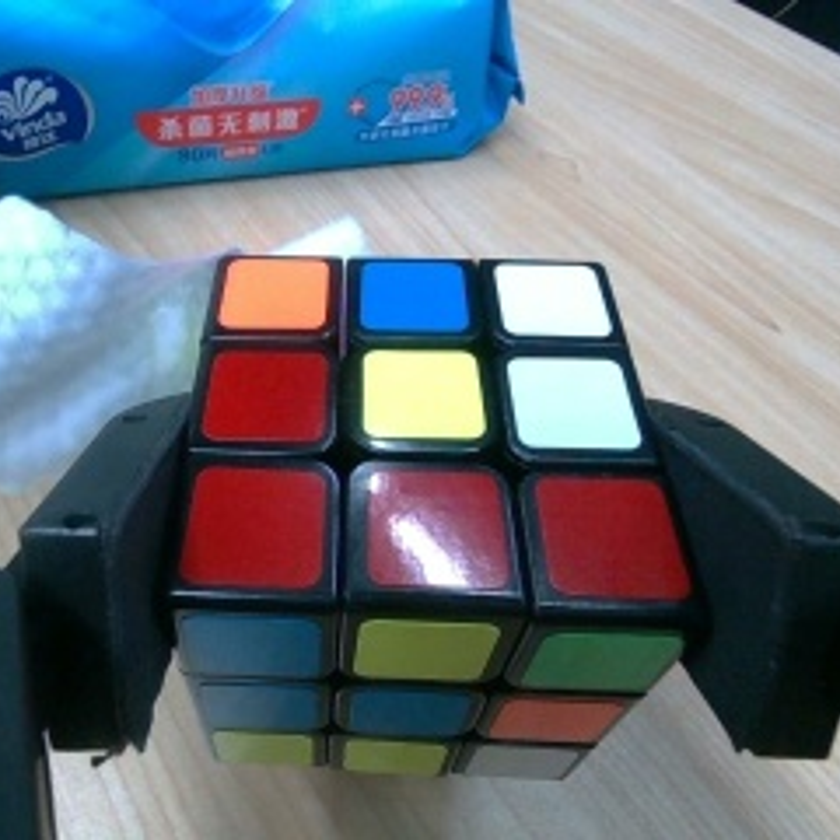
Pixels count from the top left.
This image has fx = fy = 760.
Moving the wipe at (50, 327) horizontally to reach the multicoloured black-framed puzzle cube at (432, 575): right or left? Answer in JSON.
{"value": "right"}
To head to the wipe at (50, 327), should the multicoloured black-framed puzzle cube at (432, 575) move down or up in the image? Answer in JSON.
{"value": "up"}
For the wipe at (50, 327) to reach the multicoloured black-framed puzzle cube at (432, 575), which depth direction relative to the camera is needed: farther or closer? Answer in JSON.
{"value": "closer"}
Does the multicoloured black-framed puzzle cube at (432, 575) exceed the width that fits between gripper fingers opened to 1.5in? Answer in JSON.
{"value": true}
